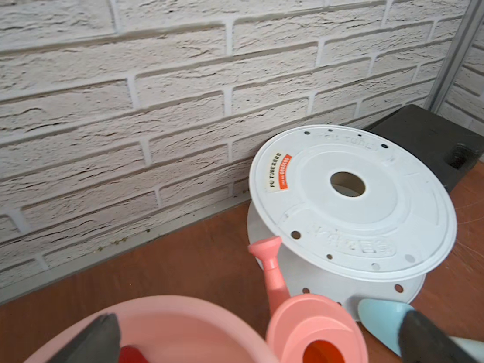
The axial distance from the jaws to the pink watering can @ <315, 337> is 12 centimetres.
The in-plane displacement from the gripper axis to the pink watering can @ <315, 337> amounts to 5 centimetres to the right and 19 centimetres down.
